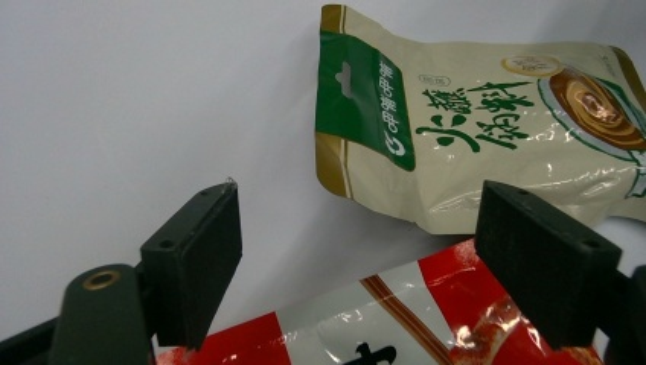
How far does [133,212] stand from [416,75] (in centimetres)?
16.1

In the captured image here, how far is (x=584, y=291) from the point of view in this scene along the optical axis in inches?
2.46

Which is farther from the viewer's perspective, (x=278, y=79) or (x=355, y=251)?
(x=278, y=79)

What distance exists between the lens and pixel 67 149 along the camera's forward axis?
0.17m

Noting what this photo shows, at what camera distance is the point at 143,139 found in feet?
0.57

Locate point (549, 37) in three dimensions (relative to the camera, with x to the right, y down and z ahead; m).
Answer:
(0.138, -0.088, 0.198)

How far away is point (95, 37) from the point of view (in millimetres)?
211

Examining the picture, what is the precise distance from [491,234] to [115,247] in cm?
15.3

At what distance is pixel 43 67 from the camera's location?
20.0 cm

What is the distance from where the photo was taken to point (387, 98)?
0.524 feet

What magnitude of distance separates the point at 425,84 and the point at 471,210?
0.08m

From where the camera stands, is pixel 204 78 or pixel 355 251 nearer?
pixel 355 251

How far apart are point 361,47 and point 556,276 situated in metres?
0.13

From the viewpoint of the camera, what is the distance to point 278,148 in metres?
0.17

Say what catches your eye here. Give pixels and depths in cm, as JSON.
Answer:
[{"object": "red packet", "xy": [396, 320], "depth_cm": 12.0}, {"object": "beige packet", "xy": [473, 130], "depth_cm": 15.5}]

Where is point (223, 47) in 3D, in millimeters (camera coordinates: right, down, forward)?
(-61, -83, 203)

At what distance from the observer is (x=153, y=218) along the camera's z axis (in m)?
0.15
